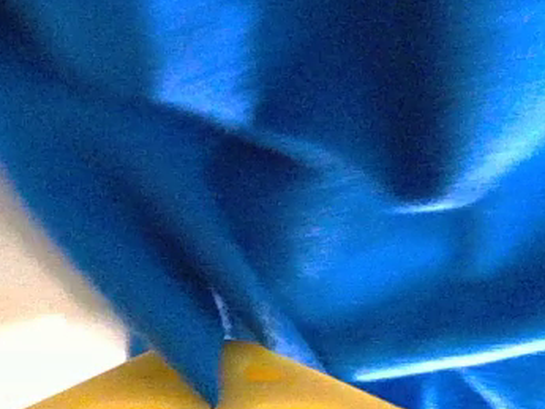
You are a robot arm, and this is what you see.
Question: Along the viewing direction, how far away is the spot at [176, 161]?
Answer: 8.4 centimeters

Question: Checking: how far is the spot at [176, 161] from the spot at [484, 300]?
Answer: 6.0 centimeters

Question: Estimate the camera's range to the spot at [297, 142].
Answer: 8.7 centimeters

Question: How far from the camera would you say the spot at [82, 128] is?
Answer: 7.8 centimeters

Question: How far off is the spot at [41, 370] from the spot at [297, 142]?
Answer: 5.7 centimeters

